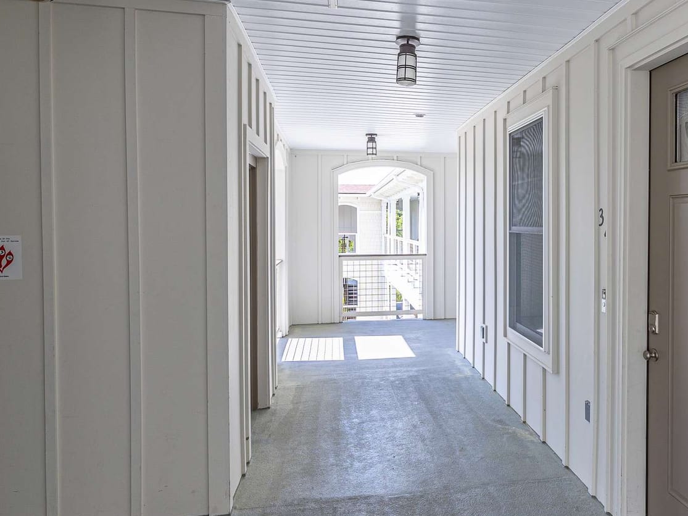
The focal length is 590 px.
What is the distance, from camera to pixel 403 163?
832 centimetres

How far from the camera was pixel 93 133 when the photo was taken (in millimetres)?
2993

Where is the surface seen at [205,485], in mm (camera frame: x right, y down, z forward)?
(-660, 1126, 3147)

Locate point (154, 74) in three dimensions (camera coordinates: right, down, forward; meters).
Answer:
(-0.89, -0.89, 3.00)

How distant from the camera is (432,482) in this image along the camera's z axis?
3313 millimetres

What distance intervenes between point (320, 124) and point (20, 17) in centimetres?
361

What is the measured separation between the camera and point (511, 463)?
349 centimetres

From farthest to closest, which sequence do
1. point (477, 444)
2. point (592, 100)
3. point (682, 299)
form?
point (477, 444) > point (592, 100) > point (682, 299)

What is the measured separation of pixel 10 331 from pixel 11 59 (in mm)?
1244

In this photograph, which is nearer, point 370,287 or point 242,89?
point 242,89

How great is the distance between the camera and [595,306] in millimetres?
2908

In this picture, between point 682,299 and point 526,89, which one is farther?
point 526,89

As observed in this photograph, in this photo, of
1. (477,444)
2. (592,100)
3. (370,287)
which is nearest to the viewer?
(592,100)

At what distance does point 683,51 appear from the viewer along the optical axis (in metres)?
2.22

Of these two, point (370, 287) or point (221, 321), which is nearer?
point (221, 321)

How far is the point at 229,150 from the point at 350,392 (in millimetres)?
2651

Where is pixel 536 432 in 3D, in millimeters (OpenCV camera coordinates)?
(1321, 1188, 3900)

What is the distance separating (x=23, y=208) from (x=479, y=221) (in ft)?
11.7

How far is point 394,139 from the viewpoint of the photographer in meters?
7.18

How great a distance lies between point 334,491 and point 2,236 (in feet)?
6.73

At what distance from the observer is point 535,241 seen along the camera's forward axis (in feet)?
12.9

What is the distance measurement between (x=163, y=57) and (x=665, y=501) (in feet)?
10.4

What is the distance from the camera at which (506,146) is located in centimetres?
450
